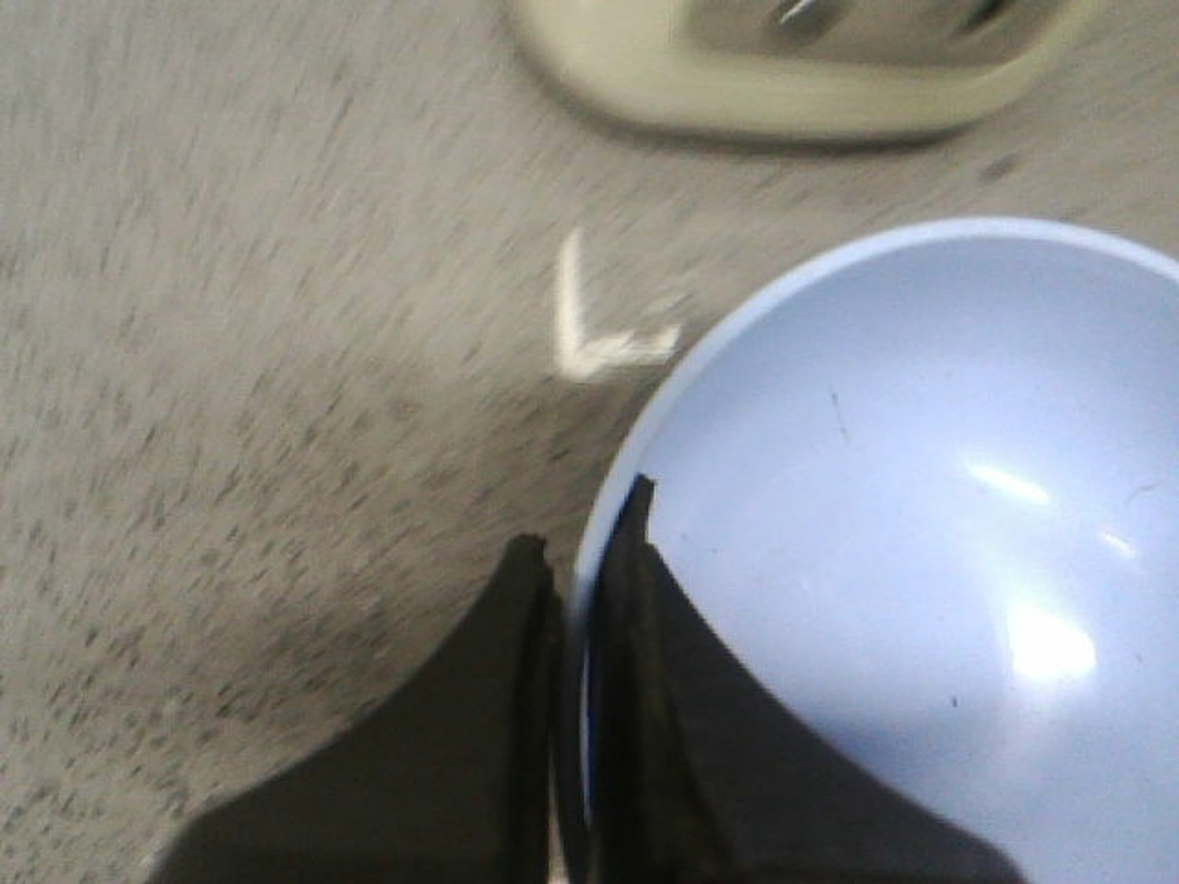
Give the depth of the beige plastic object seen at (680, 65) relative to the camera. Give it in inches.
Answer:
I'd estimate 8.0 in.
